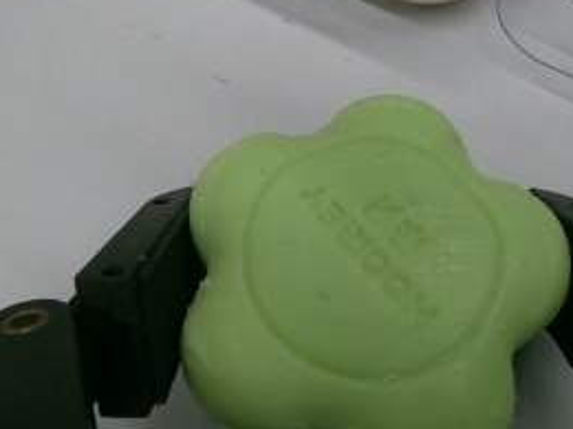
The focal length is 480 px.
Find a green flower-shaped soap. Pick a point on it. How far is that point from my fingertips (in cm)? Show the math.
Where the fingertips would meet: at (358, 230), depth: about 11.2 cm
Green flower-shaped soap: at (384, 258), depth: about 6.2 cm
Forward = object depth - fingertip depth = 6.2 - 11.2 = -5.0 cm
Right of the fingertips: about -0.1 cm
Down from the fingertips: about 0.1 cm
Straight-line distance = sqrt(forward^2 + right^2 + down^2) = sqrt((-5.0)^2 + (-0.1)^2 + 0.1^2) = 5.0 cm
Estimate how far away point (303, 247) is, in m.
0.06
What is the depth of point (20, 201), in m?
0.11
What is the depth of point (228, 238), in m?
0.07
